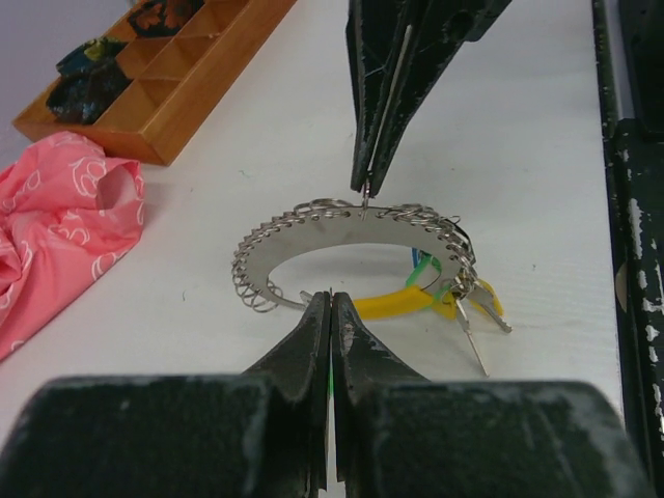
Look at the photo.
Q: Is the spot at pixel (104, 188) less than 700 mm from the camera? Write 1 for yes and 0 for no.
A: 1
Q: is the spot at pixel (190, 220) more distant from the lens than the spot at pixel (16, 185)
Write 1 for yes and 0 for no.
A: 0
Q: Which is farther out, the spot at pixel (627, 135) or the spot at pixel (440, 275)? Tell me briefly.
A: It's the spot at pixel (627, 135).
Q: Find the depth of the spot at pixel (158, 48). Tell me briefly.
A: The spot at pixel (158, 48) sits about 538 mm away.
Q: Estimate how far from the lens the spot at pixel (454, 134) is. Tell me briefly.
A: About 347 mm from the camera.
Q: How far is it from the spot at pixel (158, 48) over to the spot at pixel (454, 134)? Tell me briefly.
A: roughly 427 mm
